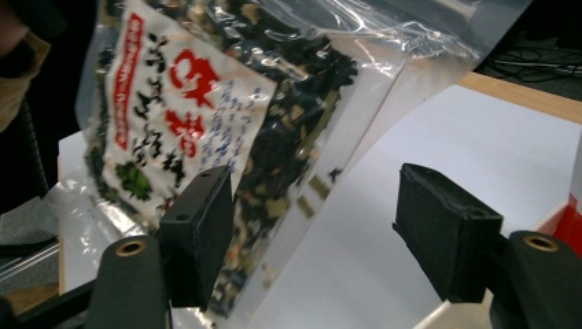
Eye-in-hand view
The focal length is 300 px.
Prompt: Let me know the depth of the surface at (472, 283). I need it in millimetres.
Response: I'd say 71 mm.

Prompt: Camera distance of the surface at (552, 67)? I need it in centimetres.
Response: Estimated at 150.8 cm.

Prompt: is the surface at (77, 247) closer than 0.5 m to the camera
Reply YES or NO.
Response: YES.

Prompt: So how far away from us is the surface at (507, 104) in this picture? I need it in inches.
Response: It's about 13.8 in away.

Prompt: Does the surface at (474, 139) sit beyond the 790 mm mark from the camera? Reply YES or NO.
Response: NO.

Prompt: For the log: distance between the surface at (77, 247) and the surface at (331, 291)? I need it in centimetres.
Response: My estimate is 27.2 cm.

